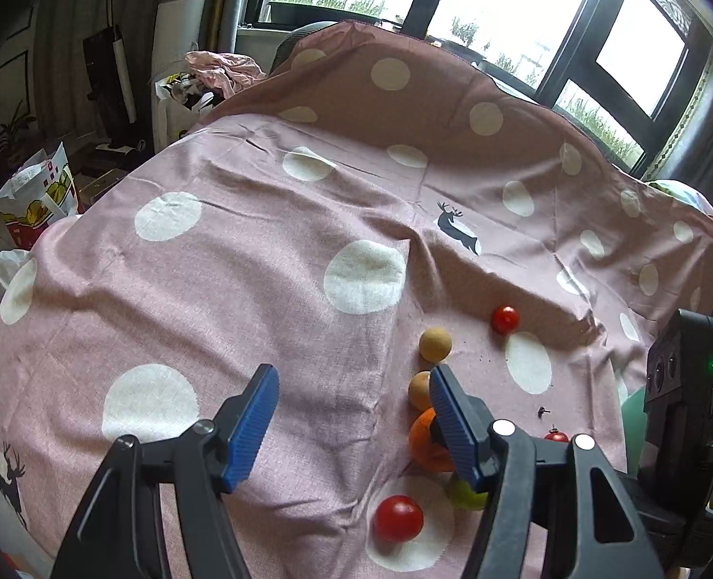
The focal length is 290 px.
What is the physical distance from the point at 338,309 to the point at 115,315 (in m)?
0.17

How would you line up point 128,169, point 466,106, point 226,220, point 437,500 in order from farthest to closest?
point 128,169 → point 466,106 → point 226,220 → point 437,500

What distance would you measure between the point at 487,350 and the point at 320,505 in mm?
193

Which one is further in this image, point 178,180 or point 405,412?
point 178,180

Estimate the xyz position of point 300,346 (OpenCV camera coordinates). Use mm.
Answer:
(-37, 38, 188)

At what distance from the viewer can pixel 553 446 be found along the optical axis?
59mm

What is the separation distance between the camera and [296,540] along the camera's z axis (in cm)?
10.2

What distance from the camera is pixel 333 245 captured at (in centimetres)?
24.1

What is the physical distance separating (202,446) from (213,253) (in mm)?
185

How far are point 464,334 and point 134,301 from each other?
26.8cm

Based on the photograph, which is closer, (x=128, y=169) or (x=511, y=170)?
(x=511, y=170)

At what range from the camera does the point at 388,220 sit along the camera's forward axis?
0.27 metres

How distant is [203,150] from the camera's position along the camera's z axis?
0.952 feet

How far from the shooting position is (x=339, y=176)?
313 millimetres

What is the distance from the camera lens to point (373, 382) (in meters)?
0.16

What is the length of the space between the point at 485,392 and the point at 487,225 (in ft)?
0.81

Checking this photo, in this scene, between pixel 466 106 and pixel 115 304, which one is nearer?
pixel 115 304

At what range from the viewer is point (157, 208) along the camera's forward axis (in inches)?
8.91

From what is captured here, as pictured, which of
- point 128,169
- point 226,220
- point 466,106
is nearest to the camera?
point 226,220

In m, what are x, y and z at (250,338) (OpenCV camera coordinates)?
(-0.072, 0.033, 0.187)

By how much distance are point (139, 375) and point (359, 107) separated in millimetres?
491

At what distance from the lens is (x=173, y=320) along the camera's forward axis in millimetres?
172

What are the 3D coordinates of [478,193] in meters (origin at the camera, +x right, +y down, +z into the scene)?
(0.184, -0.146, 0.398)
